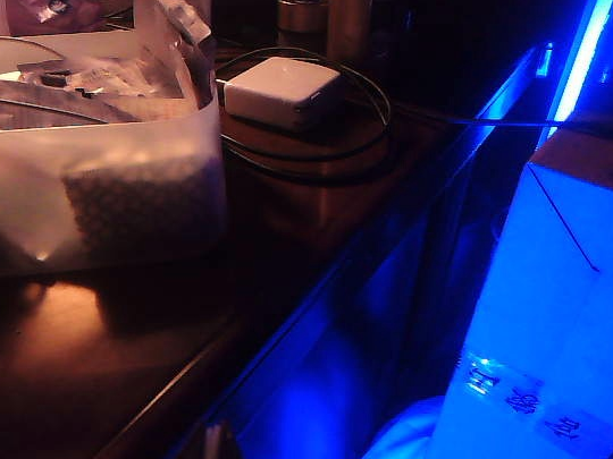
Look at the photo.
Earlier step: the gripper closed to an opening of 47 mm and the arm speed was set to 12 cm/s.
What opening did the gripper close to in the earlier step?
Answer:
The gripper closed to an opening of 47 mm.
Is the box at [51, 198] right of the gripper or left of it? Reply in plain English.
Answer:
With respect to the fingers, the box at [51, 198] is located on the left.
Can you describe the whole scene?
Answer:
A dark, shiny tabletop holds a translucent plastic container filled with assorted items, next to a white power adapter with a looped cable. On the right, a bright blue light bathes a taped cardboard box and the side of the furniture. The left side is lit more dimly in a warm tone.
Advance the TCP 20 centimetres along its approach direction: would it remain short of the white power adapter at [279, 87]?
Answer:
Yes
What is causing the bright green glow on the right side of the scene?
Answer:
The glow is blue, from a bright light strip
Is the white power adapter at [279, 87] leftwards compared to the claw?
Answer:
No
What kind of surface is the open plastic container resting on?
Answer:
A dark, glossy brown tabletop
